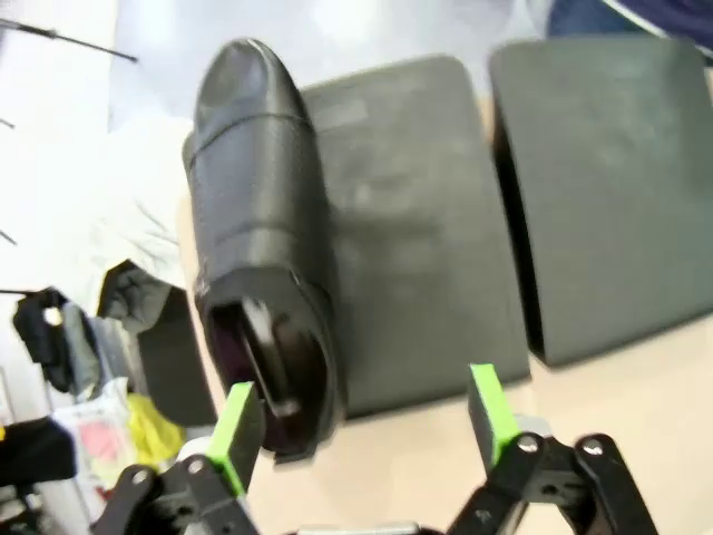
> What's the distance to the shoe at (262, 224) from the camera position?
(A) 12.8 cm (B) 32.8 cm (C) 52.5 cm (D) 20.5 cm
D
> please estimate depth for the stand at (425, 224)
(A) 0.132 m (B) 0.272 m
B
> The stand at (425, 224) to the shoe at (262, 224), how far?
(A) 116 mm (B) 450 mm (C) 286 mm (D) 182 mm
A
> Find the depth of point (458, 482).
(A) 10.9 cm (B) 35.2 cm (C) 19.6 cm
B
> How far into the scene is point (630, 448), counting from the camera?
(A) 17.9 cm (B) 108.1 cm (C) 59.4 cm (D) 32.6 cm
D
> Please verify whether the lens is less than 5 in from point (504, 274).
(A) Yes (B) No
B
